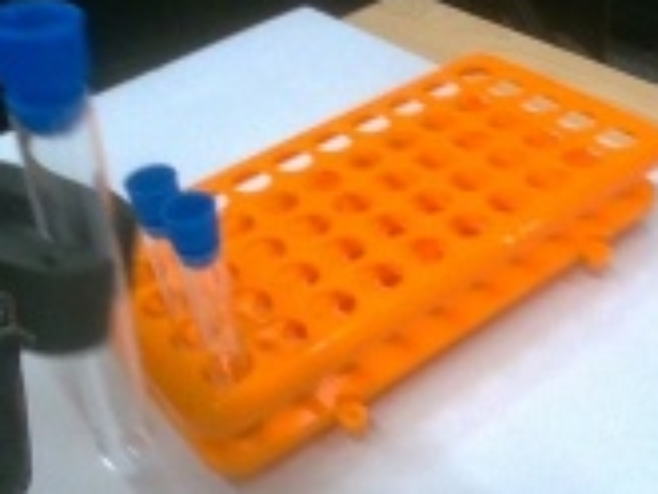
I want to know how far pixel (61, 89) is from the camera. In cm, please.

Approx. 14.8 cm

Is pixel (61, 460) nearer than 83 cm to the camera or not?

Yes

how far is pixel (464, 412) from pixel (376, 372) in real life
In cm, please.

Approx. 3.8 cm

